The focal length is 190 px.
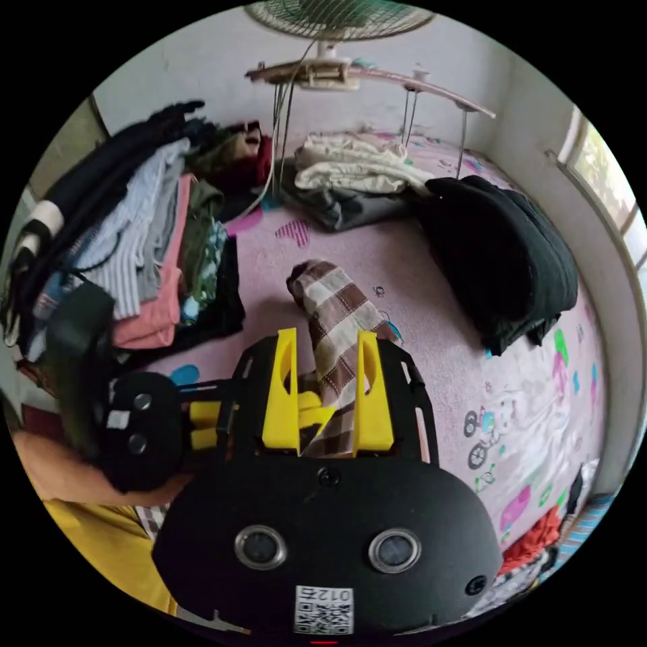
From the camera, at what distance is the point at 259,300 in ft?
1.097

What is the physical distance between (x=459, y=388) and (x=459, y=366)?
4.1 centimetres

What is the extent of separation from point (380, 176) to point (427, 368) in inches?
16.73

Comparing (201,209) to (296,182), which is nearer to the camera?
(201,209)

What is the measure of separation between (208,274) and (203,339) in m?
0.112

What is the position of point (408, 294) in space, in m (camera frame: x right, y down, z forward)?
(0.163, -0.067, 0.338)

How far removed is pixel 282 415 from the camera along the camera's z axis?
6.7cm

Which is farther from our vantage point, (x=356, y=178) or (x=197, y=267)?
(x=356, y=178)

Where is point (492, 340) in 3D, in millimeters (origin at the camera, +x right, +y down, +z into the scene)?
(325, 23, 275)

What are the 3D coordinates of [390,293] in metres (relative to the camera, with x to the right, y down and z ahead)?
(0.127, -0.067, 0.339)

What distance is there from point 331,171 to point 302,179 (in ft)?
0.230

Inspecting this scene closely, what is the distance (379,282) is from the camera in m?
0.347

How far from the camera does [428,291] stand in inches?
13.39

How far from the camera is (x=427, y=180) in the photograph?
33.3 centimetres

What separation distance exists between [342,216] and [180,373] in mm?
457

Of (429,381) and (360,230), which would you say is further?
(360,230)

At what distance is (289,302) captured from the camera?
332 mm

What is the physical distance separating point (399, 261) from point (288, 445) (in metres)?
0.398

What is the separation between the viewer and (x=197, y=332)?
27.6 centimetres

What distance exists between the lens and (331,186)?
0.350 meters

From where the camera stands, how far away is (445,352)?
0.975 ft
